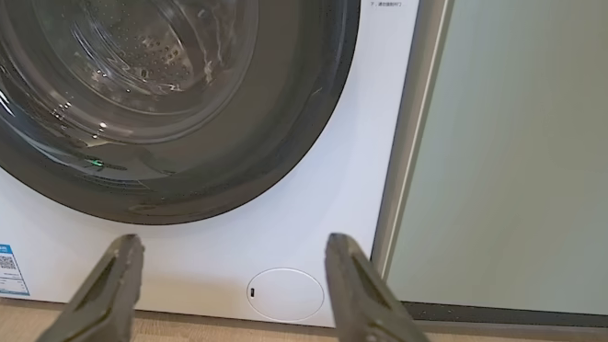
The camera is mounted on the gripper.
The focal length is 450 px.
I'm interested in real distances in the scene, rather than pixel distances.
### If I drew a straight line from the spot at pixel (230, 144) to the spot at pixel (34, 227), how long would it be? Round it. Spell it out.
Thirteen inches.

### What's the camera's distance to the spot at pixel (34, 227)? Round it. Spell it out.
Twenty-four inches.

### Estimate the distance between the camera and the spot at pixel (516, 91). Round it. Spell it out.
Twenty-one inches.

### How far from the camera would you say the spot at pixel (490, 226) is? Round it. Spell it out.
Twenty-five inches.

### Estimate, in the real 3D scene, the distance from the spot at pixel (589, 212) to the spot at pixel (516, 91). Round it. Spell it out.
Eight inches.

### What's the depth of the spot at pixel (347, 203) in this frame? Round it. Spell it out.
Twenty-three inches.

